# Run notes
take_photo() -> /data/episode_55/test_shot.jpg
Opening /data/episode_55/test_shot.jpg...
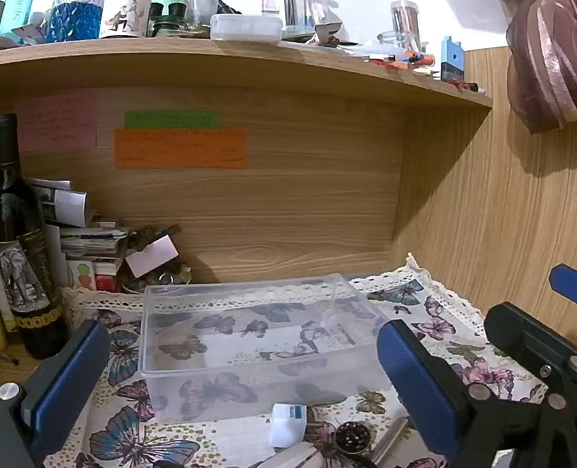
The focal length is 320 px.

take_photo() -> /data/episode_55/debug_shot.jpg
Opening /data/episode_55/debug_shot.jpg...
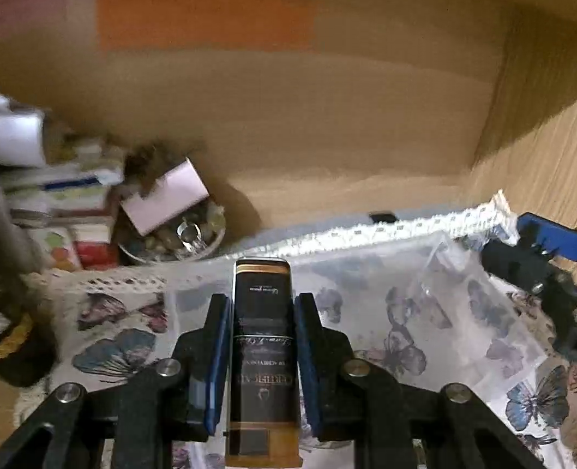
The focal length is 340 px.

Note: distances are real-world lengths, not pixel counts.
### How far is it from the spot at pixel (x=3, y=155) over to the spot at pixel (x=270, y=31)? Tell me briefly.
Looks like 252 mm.

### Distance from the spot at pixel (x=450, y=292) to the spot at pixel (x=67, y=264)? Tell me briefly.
Approximately 380 mm.

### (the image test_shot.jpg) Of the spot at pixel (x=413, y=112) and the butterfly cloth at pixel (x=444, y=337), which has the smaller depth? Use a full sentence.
The butterfly cloth at pixel (x=444, y=337) is closer to the camera.

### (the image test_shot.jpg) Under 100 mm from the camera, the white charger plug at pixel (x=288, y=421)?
no

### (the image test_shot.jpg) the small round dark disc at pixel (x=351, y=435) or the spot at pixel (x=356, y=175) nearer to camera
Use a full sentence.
The small round dark disc at pixel (x=351, y=435) is nearer the lens.

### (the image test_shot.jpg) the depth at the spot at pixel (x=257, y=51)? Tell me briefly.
Its depth is about 260 mm.

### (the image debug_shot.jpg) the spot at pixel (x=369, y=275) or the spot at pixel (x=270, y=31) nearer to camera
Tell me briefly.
The spot at pixel (x=270, y=31), by the look of it.

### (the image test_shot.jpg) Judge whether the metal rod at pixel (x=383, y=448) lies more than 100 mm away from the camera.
yes

